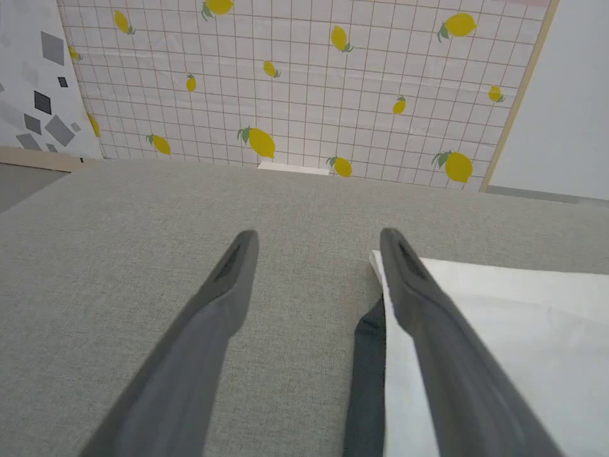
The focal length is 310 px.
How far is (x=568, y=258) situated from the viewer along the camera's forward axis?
1.009 ft

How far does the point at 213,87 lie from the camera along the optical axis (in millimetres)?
843

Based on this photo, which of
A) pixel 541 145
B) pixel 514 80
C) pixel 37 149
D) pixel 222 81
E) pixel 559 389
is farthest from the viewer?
pixel 37 149

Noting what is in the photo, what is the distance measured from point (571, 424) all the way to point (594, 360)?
6.1cm

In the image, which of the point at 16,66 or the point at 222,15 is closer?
the point at 222,15

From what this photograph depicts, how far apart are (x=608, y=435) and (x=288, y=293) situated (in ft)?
0.717

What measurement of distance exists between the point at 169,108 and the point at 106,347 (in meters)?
0.846

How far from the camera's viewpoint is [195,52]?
79.7 cm

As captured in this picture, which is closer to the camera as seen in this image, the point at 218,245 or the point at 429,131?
the point at 218,245

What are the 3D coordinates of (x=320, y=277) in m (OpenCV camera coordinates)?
(0.014, 0.041, 0.270)

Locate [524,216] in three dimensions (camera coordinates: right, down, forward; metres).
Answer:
(0.264, -0.015, 0.369)

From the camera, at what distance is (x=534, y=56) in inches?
26.98

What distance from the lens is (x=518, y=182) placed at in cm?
102.5

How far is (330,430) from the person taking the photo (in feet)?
0.591

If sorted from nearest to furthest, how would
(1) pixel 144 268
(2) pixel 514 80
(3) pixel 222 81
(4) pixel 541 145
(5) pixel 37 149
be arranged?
(1) pixel 144 268
(2) pixel 514 80
(3) pixel 222 81
(4) pixel 541 145
(5) pixel 37 149

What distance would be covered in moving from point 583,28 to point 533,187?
47.0 cm

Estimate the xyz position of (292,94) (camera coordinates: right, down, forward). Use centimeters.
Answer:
(-3.2, -35.8, 82.1)

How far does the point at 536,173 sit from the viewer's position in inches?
39.29

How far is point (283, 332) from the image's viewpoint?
227 millimetres

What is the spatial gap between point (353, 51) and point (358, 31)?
0.141 ft

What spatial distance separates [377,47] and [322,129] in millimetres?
239

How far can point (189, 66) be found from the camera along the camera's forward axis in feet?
2.689

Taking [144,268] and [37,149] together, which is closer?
[144,268]
